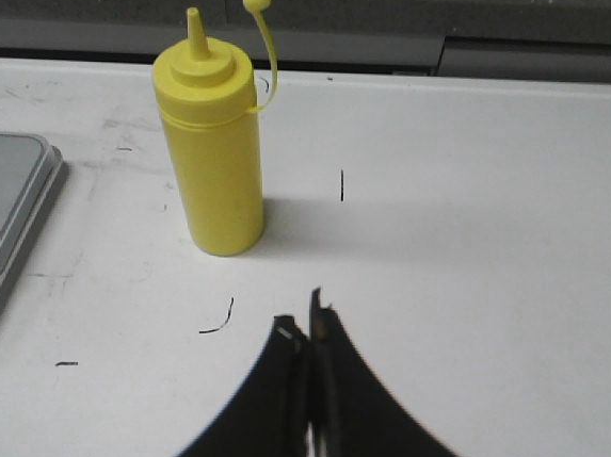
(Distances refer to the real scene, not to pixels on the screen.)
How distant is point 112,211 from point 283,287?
0.537 feet

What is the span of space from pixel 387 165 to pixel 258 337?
20.6cm

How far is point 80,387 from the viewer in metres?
0.358

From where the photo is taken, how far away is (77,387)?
1.173 feet

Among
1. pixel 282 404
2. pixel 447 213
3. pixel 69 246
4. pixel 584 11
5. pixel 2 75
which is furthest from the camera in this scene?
pixel 2 75

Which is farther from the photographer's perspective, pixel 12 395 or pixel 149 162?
pixel 149 162

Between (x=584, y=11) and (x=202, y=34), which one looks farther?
(x=584, y=11)

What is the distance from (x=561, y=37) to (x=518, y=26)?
0.046 meters

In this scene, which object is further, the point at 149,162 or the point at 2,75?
the point at 2,75

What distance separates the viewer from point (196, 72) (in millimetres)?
293

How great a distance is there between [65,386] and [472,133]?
1.359 ft

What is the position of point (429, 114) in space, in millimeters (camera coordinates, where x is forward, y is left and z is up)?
(533, -126, 116)

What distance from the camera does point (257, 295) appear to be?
0.404m

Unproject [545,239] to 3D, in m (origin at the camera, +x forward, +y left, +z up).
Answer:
(0.443, -0.199, -0.009)

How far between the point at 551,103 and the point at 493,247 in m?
0.208

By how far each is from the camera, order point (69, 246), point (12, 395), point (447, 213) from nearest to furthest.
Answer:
1. point (12, 395)
2. point (69, 246)
3. point (447, 213)

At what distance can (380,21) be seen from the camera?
0.512m

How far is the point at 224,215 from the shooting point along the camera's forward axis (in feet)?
1.249

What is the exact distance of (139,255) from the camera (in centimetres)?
42.2

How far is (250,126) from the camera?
327 mm

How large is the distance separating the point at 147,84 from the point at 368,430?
0.538 metres

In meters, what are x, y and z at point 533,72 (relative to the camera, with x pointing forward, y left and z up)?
(0.570, -0.246, 0.168)

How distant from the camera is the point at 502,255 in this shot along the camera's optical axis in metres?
0.432
